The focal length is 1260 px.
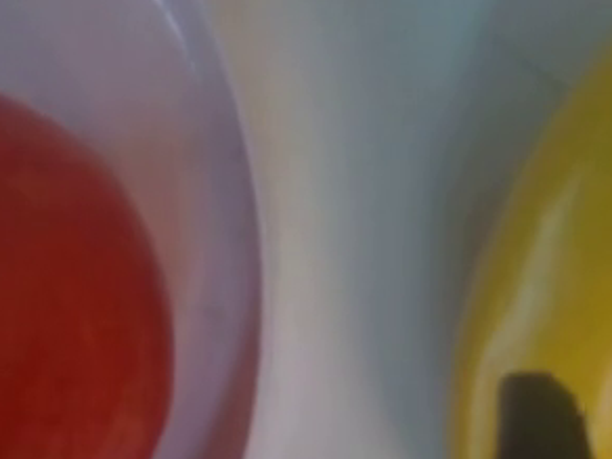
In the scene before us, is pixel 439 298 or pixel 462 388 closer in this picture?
pixel 462 388

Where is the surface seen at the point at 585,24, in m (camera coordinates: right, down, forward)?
(0.043, -0.031, 0.190)

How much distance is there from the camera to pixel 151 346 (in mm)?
187

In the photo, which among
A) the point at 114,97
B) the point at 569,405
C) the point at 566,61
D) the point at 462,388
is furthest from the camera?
the point at 114,97

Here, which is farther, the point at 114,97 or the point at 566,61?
the point at 114,97

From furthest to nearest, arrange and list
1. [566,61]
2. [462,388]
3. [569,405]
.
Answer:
1. [566,61]
2. [462,388]
3. [569,405]

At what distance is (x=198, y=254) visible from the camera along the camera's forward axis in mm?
210

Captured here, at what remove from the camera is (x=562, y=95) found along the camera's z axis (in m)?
0.19

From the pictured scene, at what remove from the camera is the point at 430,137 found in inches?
7.83

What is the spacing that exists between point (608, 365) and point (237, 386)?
7.4cm

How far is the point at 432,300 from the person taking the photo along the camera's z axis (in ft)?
0.66

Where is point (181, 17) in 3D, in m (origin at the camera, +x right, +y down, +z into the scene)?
(-0.020, -0.034, 0.205)

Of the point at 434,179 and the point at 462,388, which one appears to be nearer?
the point at 462,388

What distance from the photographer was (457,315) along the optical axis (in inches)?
7.78

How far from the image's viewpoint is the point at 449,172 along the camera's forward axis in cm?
19.8

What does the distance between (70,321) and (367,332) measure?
0.05m

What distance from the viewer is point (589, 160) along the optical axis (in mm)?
156

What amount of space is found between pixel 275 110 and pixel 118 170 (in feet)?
0.10

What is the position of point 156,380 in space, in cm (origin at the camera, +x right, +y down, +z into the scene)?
(-2.2, 2.2, 18.8)

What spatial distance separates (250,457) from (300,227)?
4.0cm

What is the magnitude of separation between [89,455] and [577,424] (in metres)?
0.09

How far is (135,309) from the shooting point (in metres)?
0.18
